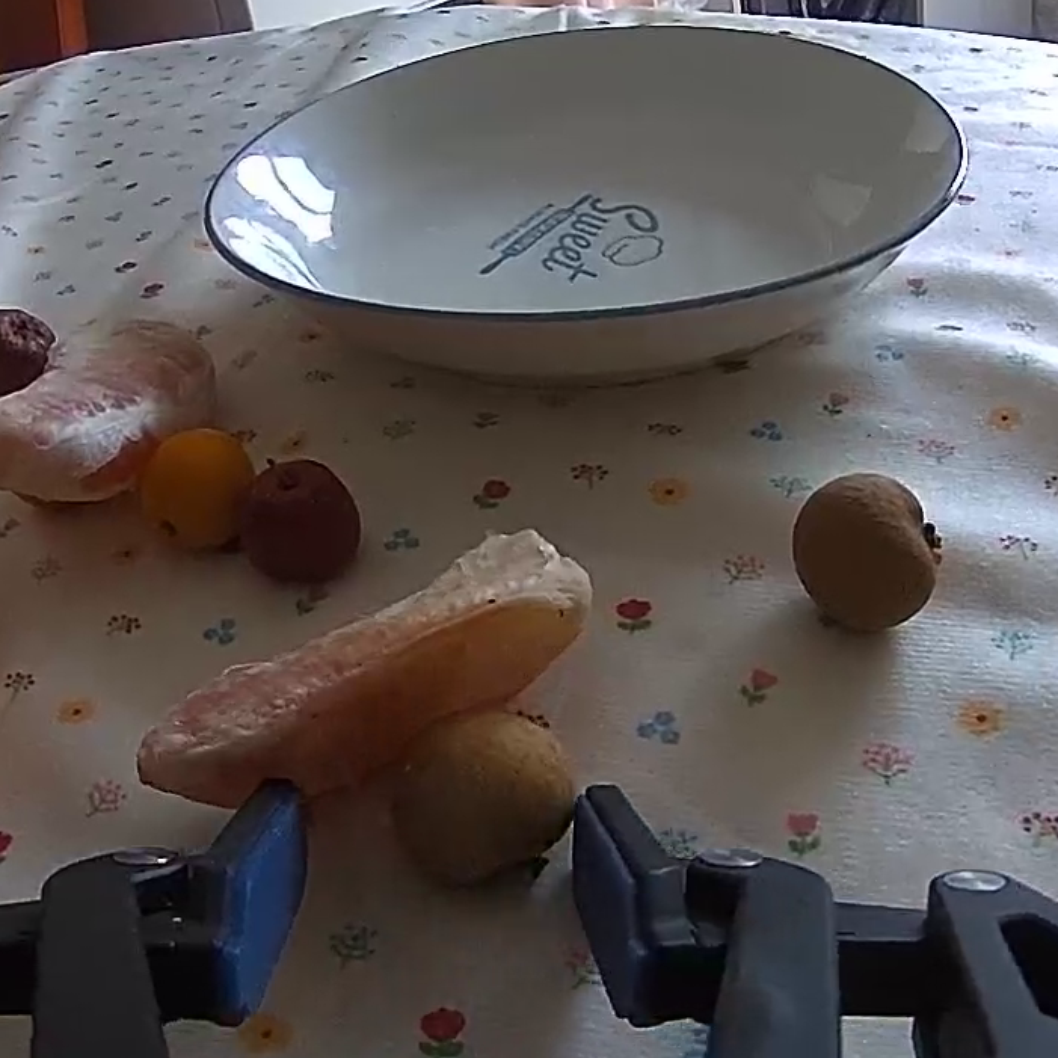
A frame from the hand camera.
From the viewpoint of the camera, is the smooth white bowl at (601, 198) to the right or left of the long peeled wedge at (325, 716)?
right
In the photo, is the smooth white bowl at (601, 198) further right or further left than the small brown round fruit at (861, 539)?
left
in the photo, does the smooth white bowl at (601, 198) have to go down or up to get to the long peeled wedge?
down
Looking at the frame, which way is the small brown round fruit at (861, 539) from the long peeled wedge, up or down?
up
